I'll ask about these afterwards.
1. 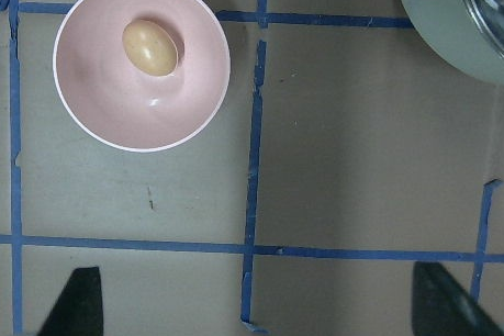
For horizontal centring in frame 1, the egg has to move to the right.
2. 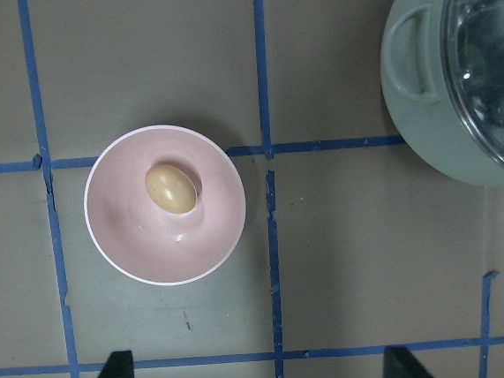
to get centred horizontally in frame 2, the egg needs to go right.
